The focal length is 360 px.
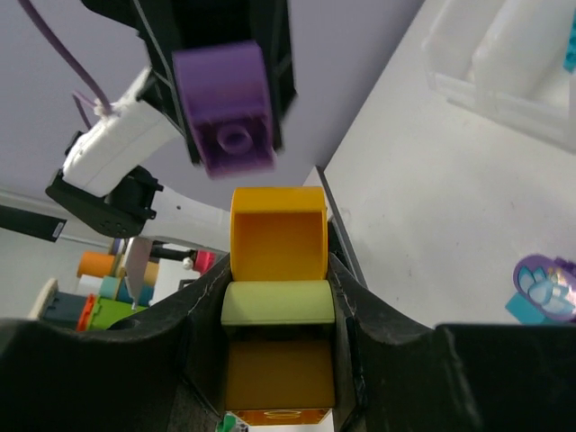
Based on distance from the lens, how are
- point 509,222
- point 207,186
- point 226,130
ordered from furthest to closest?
point 207,186 > point 509,222 > point 226,130

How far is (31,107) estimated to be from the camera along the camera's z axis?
0.667m

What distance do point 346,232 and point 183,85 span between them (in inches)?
21.89

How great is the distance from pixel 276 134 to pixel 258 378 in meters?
0.095

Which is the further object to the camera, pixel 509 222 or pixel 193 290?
pixel 509 222

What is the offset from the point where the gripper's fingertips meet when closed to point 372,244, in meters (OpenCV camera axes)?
(0.132, 0.031, 0.430)

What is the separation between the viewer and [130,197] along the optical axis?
1.517 ft

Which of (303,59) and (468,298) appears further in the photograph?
(303,59)

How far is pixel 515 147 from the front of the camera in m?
0.383

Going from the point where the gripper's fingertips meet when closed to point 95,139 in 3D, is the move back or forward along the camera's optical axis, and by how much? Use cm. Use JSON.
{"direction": "forward", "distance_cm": 22.3}

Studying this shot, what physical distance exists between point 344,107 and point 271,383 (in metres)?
0.742

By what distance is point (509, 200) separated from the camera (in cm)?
37.3

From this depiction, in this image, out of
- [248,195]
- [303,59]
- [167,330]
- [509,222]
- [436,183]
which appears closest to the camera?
[167,330]

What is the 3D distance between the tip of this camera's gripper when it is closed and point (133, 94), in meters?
0.264

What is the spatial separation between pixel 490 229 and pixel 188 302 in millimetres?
383

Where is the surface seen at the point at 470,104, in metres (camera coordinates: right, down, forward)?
(0.213, -0.133, 0.424)

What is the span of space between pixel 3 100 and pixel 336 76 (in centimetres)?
64.0

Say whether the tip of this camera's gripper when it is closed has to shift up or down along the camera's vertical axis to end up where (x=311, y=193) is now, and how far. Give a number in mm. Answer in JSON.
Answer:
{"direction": "up", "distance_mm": 26}

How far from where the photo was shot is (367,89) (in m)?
0.758

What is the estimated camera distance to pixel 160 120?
0.338 metres

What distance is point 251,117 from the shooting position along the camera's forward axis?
14.2 cm

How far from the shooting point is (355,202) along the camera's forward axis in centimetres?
66.0

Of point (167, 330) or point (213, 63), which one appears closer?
point (167, 330)

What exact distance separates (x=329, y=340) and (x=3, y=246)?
3.738 m

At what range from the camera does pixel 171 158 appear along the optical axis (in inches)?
31.33

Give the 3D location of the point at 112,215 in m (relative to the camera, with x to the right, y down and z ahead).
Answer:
(-0.233, 0.002, 0.451)

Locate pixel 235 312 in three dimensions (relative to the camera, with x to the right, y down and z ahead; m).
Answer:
(-0.017, 0.028, 0.100)
